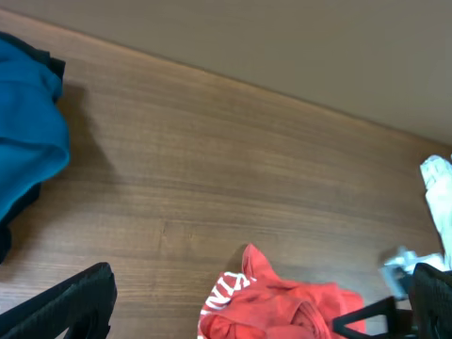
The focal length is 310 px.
**Question:** Before grasping the blue garment at (14, 123), should you move the gripper right? Answer in JSON.
**Answer:** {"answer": false}

**Question:** the 3d offset from hand to the red cloth at (259, 306) in hand frame
[inches] Answer in JSON. Positive means left and down and forward.
**Answer:** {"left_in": 0.3, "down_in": 9.4, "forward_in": 7.4}

**Question:** If the gripper moves 5 inches in the direction it points, is it still short of the blue garment at (14, 123), or not? Answer in JSON.
**Answer:** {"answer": true}

